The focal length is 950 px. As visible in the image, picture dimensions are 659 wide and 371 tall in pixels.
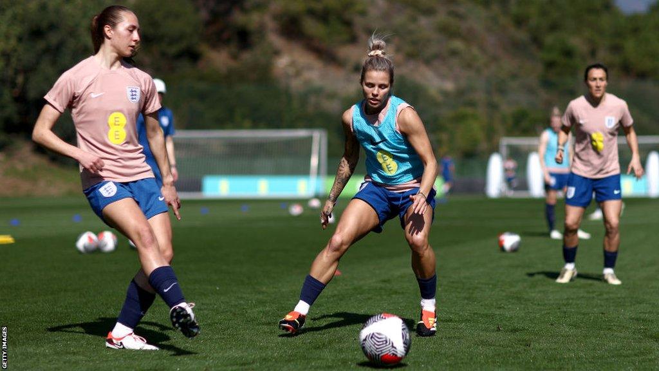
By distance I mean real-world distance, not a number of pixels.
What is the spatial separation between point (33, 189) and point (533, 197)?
20.1 metres

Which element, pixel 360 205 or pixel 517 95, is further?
pixel 517 95

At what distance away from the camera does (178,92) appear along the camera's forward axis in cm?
4406

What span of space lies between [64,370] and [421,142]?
2888mm

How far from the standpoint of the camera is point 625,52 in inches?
2921

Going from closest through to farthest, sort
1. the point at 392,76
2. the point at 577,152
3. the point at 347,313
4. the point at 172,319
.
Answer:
the point at 172,319 → the point at 392,76 → the point at 347,313 → the point at 577,152

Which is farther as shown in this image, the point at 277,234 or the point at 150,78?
the point at 277,234

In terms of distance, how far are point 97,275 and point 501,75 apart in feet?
191

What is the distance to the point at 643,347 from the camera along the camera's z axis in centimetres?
641

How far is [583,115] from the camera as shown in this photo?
10.1 meters

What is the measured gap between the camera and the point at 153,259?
6.09 m

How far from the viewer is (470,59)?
66.9 m

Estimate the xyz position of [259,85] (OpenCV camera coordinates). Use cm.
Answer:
(-358, -510, 4859)

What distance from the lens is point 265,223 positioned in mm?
20781

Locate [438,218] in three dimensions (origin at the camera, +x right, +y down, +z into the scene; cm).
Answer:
(260, 79, 2259)

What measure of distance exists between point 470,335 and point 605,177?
12.5 feet

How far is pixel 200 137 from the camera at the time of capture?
40312mm

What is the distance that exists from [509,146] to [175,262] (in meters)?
32.9

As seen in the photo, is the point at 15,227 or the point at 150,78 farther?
the point at 15,227

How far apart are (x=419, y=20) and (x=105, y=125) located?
66853 millimetres

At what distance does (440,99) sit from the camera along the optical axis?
179 ft

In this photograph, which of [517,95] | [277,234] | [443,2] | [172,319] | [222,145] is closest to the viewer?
[172,319]

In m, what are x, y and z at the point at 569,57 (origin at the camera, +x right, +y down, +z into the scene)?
(17.73, -9.42, 69.94)
